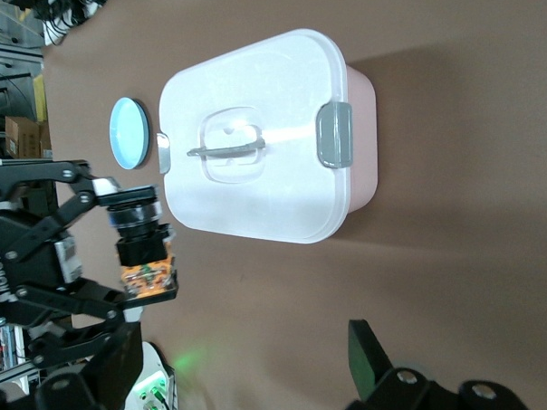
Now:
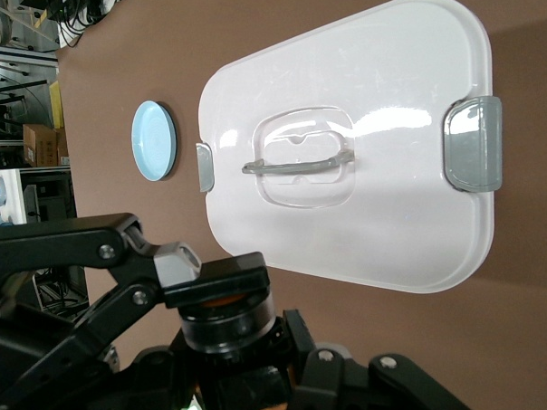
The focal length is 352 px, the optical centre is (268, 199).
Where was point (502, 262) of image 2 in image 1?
[387, 229]
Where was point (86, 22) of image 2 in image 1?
[70, 23]
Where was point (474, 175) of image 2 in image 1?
[333, 156]
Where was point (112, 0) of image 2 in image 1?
[95, 5]
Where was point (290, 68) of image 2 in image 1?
[224, 76]
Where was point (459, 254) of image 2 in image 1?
[327, 212]
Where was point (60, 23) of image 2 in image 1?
[45, 22]
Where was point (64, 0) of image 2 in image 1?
[50, 2]
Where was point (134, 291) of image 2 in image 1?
[81, 195]
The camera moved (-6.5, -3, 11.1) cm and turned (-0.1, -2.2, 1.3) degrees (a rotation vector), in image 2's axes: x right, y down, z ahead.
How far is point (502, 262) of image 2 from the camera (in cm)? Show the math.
In image 1: (387, 229)
Lens distortion: small
Without the rotation = (387, 229) rotated by (0.1, 2.2, -1.3) degrees = (403, 226)
Shift in x = 403 - 502 = -99 px
Pixels from centre = 403 - 268 = 135 px
Depth = (focal length × move right - pixels from centre × move ahead) / shift = (352 × (-6.5) - 135 × 11.1) / (-99) = (-2288 - 1498.5) / (-99) = -3786.5 / (-99) = 38.2 cm
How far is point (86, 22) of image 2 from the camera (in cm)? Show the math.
In image 1: (70, 23)
Lens distortion: small
Without the rotation = (70, 23) rotated by (0.1, 2.2, -1.3) degrees = (83, 30)
Shift in y = 30 - 22 = 8 px, too small to triangulate
Depth ≈ 99.4 cm
